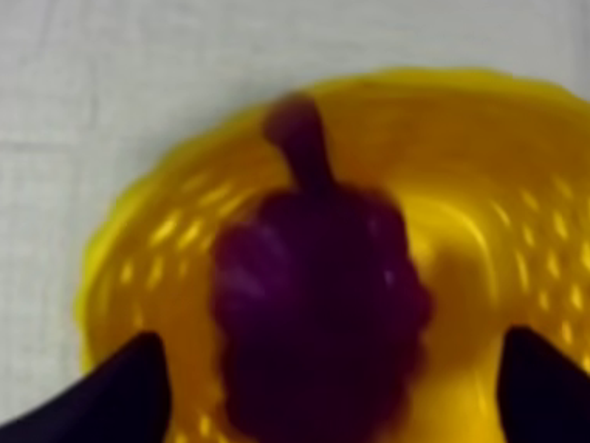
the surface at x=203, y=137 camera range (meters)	0.26
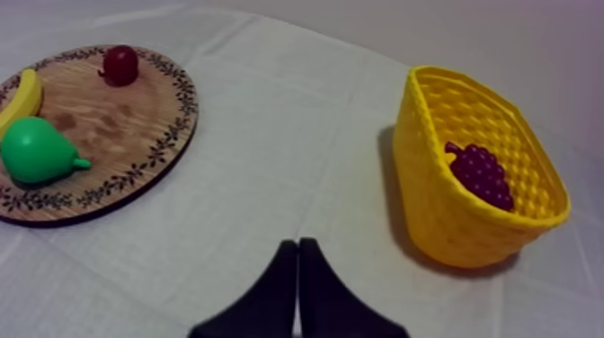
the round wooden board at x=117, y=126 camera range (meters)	0.34
